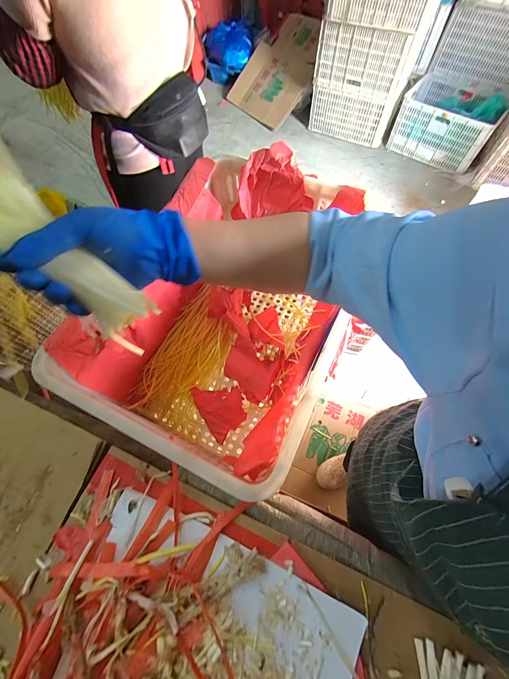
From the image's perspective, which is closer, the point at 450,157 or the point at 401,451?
the point at 401,451

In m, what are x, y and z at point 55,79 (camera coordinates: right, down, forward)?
(-0.477, -0.625, 0.652)

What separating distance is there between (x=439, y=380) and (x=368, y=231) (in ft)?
0.49

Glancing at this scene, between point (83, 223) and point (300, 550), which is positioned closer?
point (83, 223)

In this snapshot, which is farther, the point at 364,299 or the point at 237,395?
the point at 237,395

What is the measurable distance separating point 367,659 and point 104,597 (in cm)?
31.9

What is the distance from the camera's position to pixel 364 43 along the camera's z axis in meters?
1.64

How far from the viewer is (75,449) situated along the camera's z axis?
0.42 meters

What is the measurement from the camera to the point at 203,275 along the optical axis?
10.97 inches

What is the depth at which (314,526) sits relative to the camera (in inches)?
14.78

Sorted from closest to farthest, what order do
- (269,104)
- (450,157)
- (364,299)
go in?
(364,299)
(450,157)
(269,104)

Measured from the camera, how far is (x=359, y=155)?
2.12 meters

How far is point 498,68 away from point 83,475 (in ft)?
9.99

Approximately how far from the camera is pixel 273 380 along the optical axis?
0.69 m

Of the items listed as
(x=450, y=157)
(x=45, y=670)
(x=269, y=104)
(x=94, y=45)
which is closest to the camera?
(x=45, y=670)

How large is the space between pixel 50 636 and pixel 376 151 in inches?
111.53

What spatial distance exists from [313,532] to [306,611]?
7.9cm

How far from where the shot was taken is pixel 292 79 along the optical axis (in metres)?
1.94

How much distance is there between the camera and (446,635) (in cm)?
31.2

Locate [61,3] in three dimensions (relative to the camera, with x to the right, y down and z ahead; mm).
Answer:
(-364, -634, 512)

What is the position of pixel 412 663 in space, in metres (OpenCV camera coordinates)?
(0.181, 0.371, 0.311)

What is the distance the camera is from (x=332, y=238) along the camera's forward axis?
289mm

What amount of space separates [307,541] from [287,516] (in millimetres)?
37
